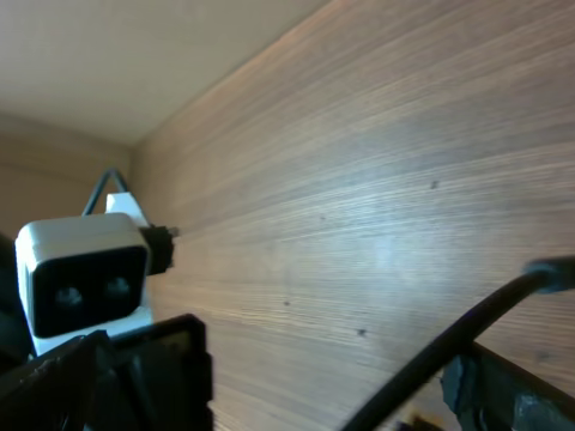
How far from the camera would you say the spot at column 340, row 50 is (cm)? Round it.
Roughly 43 cm.

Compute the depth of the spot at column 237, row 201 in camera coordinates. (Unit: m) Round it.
It's about 0.55 m away.

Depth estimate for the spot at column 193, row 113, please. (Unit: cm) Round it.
72 cm.

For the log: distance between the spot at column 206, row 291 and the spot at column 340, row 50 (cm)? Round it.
Straight line: 38 cm.

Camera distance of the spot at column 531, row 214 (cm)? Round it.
It's about 26 cm away.

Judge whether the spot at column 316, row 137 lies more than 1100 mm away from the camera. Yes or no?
no

